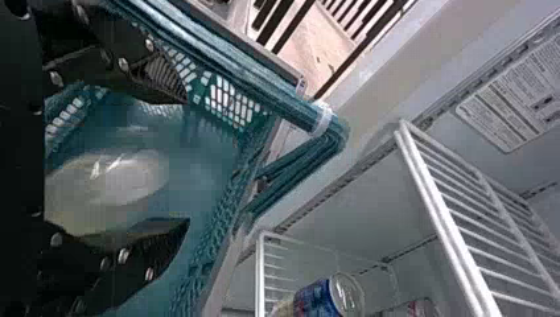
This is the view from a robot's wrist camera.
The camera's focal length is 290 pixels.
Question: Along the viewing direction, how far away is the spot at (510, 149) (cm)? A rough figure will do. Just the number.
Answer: 37

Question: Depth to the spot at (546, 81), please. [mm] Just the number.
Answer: 288

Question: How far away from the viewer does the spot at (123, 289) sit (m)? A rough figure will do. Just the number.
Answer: 0.13

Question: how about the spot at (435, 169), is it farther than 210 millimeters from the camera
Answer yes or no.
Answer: Yes

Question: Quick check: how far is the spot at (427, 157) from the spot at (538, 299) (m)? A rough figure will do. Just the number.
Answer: 0.16

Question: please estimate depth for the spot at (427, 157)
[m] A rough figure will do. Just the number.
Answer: 0.29

